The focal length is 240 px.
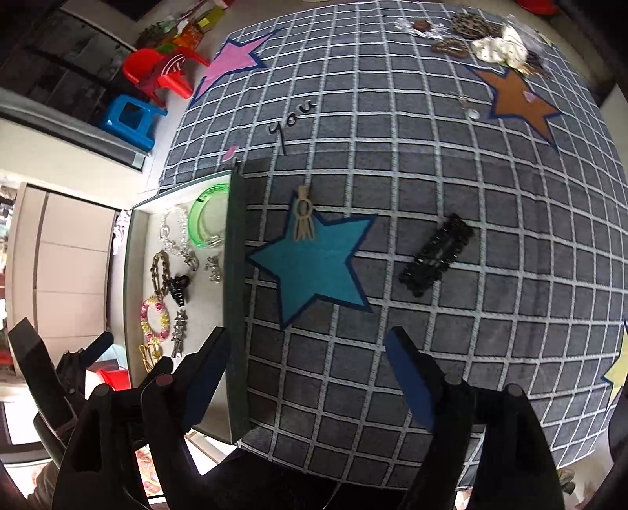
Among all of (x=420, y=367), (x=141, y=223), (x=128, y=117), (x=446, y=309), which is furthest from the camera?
(x=128, y=117)

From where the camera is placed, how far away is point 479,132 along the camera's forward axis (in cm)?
17.2

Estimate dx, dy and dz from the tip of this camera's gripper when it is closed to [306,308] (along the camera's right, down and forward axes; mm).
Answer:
(-2, 0, 91)

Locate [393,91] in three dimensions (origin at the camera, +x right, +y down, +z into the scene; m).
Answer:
(0.097, -0.200, 0.207)

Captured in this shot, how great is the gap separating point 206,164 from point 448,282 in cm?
31.4

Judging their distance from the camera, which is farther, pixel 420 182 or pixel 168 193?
pixel 168 193

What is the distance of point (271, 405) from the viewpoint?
0.730ft

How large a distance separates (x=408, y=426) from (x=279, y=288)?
18.4 centimetres

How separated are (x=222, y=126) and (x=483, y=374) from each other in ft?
1.40

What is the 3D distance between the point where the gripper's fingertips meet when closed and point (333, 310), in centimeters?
8.5

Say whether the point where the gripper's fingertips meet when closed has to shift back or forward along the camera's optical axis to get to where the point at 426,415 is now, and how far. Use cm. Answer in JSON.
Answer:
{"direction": "back", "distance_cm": 6.6}

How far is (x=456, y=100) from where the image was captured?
181 mm

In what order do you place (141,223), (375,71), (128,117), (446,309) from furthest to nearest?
1. (128,117)
2. (141,223)
3. (375,71)
4. (446,309)

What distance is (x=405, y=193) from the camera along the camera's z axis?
0.20 m

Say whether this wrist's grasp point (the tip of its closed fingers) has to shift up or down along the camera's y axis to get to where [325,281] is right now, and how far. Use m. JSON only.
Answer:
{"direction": "up", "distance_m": 0.024}

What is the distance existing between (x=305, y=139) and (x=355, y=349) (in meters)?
0.22

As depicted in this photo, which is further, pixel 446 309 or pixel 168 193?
pixel 168 193

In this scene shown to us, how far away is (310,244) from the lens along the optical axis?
0.735 ft

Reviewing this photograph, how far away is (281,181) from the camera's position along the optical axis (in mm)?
241

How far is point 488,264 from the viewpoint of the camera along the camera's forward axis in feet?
0.55

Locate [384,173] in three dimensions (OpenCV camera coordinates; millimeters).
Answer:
(71, -88, 205)

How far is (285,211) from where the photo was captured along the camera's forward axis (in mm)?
236

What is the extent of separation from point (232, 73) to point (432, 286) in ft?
1.45

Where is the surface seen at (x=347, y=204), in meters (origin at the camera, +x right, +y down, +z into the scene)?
(0.037, -0.058, 0.215)

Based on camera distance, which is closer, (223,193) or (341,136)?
(341,136)

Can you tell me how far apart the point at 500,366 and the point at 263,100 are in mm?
408

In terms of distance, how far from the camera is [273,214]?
0.24 meters
